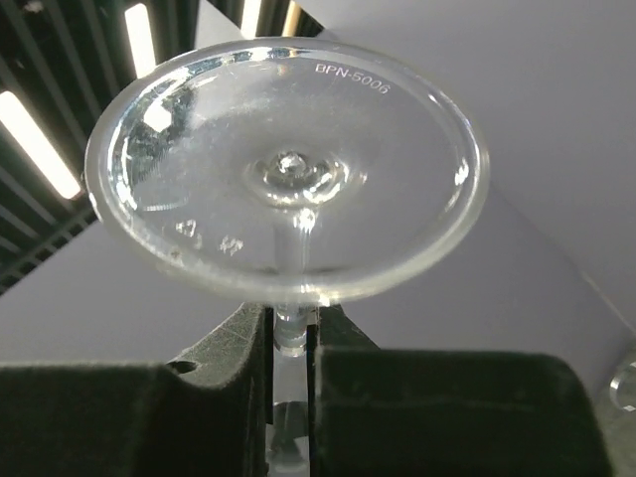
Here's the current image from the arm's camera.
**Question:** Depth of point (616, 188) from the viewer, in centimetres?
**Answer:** That's 68 cm.

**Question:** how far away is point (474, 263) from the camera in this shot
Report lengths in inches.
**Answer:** Approximately 33 in.

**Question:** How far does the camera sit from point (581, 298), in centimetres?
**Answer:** That's 86 cm.

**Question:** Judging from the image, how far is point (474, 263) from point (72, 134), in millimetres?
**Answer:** Roughly 2495 mm.

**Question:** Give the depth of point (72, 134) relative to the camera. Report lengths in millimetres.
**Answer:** Maybe 2497 mm.

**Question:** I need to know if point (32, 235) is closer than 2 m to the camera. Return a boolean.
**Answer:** False

